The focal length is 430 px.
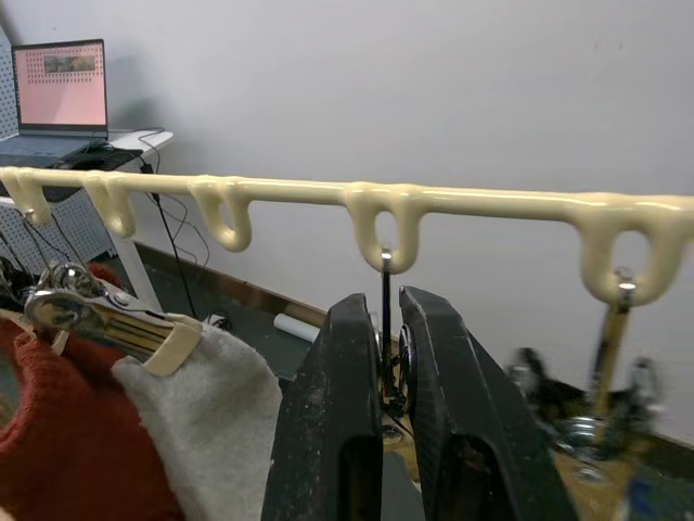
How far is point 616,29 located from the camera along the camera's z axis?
59.2 cm

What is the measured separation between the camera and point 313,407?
0.208 feet

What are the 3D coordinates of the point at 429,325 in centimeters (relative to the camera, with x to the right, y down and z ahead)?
(1.5, 1.3, 7.9)

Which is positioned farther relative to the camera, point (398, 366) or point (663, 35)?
point (663, 35)

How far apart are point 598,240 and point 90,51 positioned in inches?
48.73

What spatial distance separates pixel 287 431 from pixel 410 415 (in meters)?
0.025

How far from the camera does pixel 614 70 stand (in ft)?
2.015

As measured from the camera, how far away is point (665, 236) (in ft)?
0.309

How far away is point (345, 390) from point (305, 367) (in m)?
0.011

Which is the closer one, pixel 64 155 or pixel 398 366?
pixel 398 366

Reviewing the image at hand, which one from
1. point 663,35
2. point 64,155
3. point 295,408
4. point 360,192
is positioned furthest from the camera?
point 64,155

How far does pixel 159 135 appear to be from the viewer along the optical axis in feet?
3.402

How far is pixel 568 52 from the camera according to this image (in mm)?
634

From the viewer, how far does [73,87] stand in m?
1.036

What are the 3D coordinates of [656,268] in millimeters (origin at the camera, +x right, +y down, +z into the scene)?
(72, 3, 98)

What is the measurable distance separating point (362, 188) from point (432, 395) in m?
0.060

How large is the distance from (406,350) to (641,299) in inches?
2.53

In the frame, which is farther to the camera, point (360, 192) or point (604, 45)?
point (604, 45)

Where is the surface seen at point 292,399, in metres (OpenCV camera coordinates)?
(-0.009, 0.023, 0.067)

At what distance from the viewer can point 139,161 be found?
975mm

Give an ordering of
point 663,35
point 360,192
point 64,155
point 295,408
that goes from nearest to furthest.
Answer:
point 295,408
point 360,192
point 663,35
point 64,155

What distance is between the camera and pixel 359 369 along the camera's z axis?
0.068 meters
